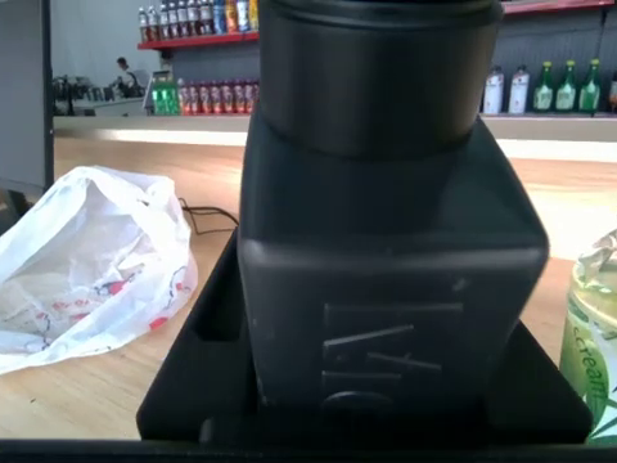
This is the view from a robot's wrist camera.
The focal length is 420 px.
greater camera distance (pixel (436, 356), pixel (572, 136)):
pixel (572, 136)
greater camera distance (pixel (530, 32), pixel (373, 377)):
pixel (530, 32)
greater camera distance (pixel (229, 91), pixel (582, 58)):
pixel (229, 91)
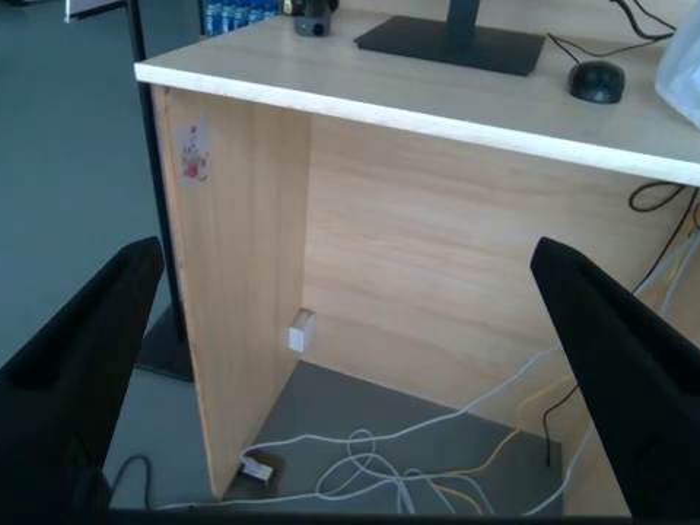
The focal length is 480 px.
greater camera distance (pixel (397, 31), pixel (0, 213)):
pixel (0, 213)
greater camera distance (pixel (323, 293), pixel (378, 207)):
pixel (323, 293)
greater camera distance (pixel (549, 228), pixel (343, 60)):
pixel (549, 228)
